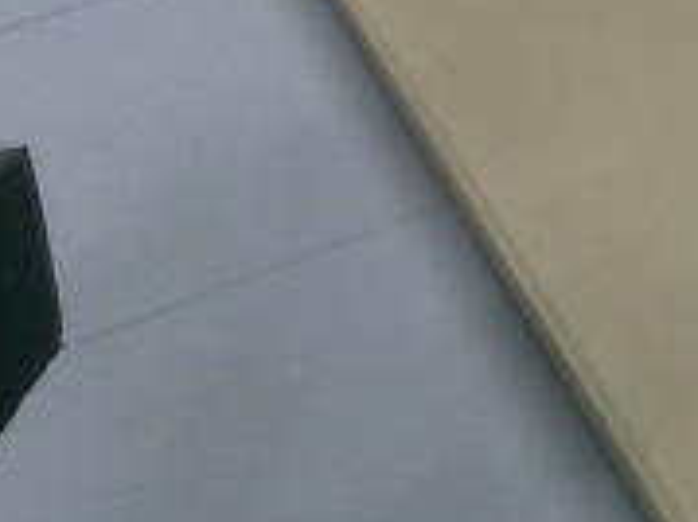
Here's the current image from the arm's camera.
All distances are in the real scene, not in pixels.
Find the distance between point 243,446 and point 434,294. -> About 52 millimeters.
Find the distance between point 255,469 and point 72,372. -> About 44 millimeters.
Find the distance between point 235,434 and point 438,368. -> About 44 millimeters.
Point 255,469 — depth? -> About 170 millimeters.
